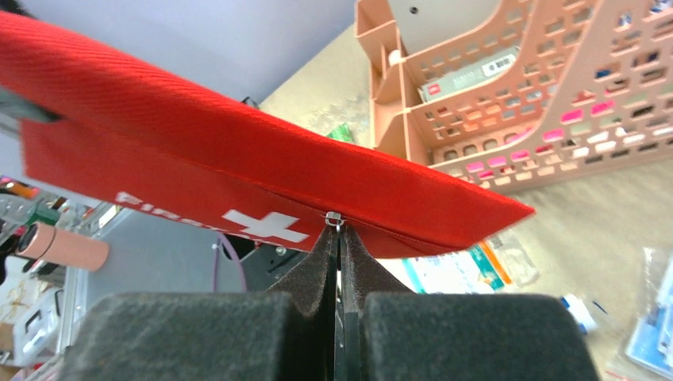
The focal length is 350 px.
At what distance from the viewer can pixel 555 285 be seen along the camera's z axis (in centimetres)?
32.0

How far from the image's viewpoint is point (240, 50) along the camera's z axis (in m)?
0.638

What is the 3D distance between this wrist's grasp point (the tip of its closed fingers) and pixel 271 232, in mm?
32

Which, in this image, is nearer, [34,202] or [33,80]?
[33,80]

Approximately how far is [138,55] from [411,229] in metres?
0.635

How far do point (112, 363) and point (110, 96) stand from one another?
86 mm

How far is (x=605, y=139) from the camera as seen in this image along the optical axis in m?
0.295

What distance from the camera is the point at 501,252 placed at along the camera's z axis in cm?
35.3

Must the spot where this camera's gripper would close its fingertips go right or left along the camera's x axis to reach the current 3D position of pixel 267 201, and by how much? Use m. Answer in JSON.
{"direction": "left", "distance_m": 0.027}

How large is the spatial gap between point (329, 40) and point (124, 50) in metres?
0.365

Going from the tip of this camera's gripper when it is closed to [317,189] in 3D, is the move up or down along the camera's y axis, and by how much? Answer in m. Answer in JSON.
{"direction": "up", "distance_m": 0.018}

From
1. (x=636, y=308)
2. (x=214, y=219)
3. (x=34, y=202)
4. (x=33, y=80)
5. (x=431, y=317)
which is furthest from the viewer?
(x=34, y=202)

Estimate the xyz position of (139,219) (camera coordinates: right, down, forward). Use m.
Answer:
(-0.430, 0.049, 0.722)

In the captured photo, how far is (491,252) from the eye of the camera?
35.8 centimetres

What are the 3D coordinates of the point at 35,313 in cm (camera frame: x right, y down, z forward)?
(-105.3, 40.0, 116.7)

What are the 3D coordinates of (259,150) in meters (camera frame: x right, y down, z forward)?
(-0.026, -0.014, 0.106)

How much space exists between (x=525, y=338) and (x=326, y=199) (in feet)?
0.302

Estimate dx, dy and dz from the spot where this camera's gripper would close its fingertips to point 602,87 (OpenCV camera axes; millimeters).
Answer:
(187, -92, 93)

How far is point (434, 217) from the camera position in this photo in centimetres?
13.0

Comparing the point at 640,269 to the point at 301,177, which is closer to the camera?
the point at 301,177

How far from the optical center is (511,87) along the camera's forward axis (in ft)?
1.145

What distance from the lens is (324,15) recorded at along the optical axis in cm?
65.5

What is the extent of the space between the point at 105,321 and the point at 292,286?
0.168 feet

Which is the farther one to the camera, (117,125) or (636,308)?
(636,308)

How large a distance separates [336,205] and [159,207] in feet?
0.274

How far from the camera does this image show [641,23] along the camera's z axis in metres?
0.199

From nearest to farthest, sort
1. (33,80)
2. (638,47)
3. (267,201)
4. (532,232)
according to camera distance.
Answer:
(33,80) → (267,201) → (638,47) → (532,232)
